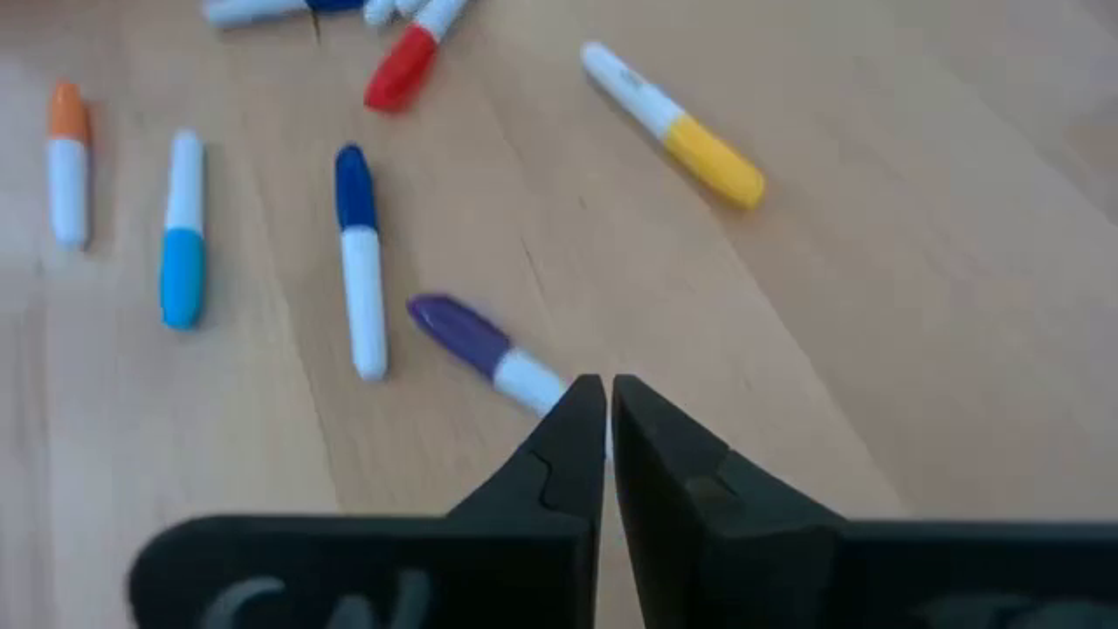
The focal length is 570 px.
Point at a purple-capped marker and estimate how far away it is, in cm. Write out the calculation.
Position in the image: (481, 343)
Edge pixels: (470, 367), (501, 329)
Size in pixels = sqrt((501 - 470)^2 + (367 - 329)^2) = 49 px
Real size: about 1.5 cm
Depth = focal length * real size / size in pixels = 570 * 1.5 / 49 = 17.4 cm
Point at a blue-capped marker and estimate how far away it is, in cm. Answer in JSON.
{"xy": [357, 254], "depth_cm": 18.9}
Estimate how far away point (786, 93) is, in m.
0.194
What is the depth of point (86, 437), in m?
0.193
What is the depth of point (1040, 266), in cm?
15.8
